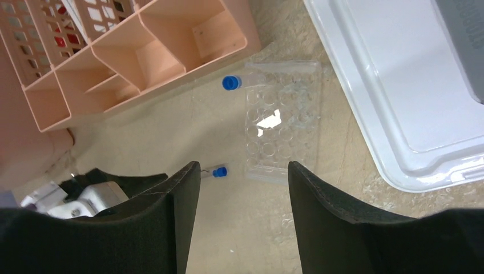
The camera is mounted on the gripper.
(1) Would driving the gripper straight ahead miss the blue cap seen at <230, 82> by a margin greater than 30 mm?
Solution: no
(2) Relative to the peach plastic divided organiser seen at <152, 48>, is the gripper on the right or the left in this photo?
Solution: right
